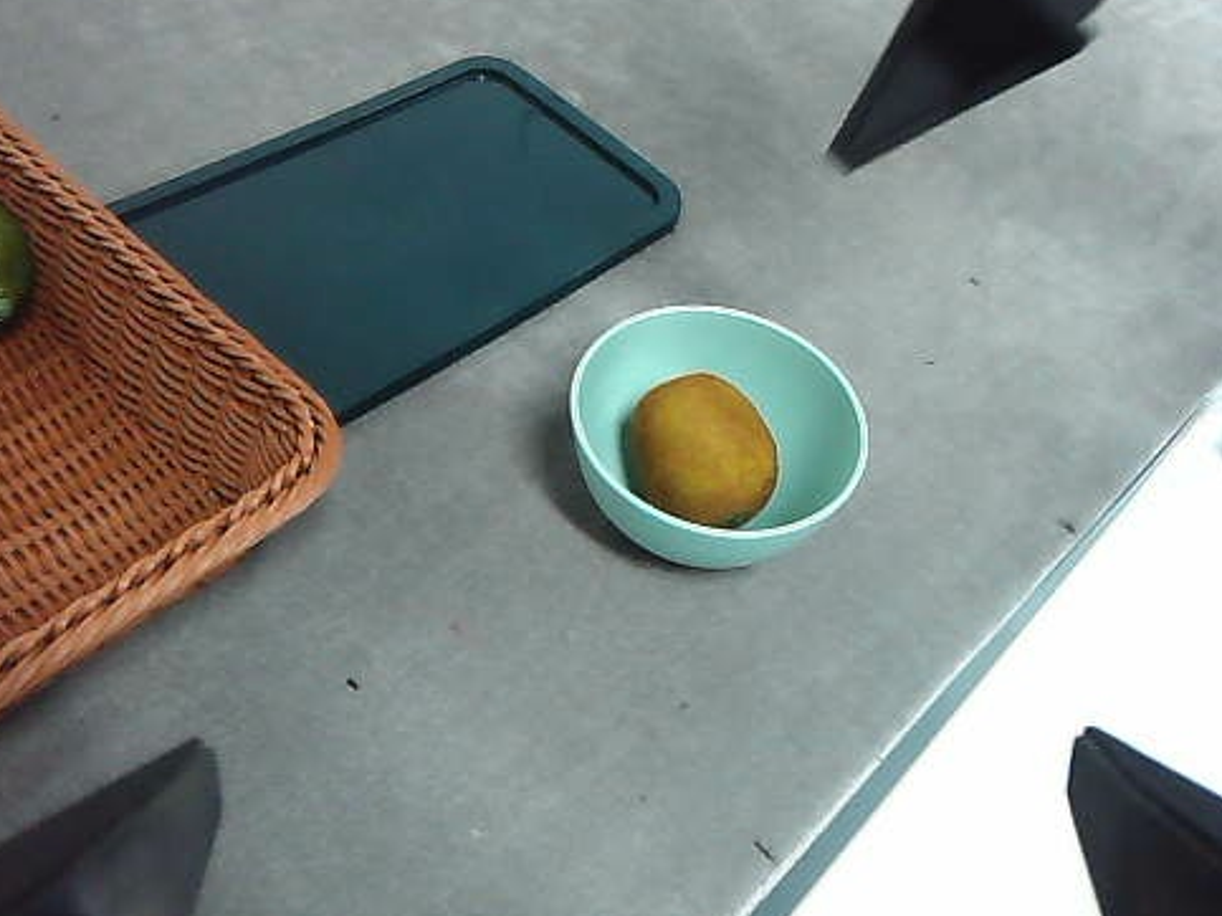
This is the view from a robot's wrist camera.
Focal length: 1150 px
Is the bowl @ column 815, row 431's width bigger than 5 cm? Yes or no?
Yes
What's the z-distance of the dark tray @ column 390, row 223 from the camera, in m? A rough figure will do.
0.56 m
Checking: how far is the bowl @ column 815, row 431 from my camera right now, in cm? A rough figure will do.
49 cm
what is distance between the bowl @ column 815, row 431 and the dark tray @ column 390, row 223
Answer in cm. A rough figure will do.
24 cm
